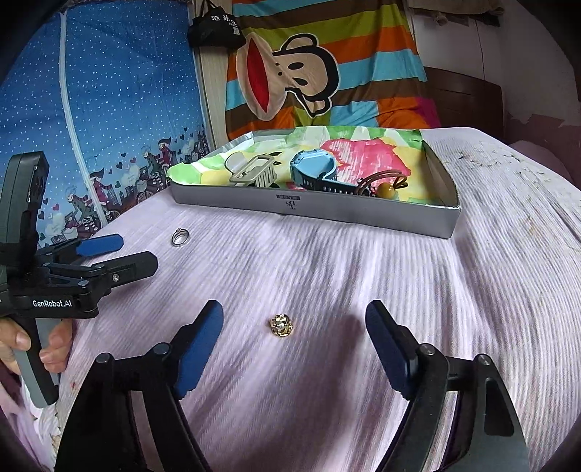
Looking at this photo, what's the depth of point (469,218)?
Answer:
approximately 17.1 cm
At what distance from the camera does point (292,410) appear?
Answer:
approximately 9.4 cm
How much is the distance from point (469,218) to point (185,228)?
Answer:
approximately 30.0 cm
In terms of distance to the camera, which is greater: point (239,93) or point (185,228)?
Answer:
point (239,93)
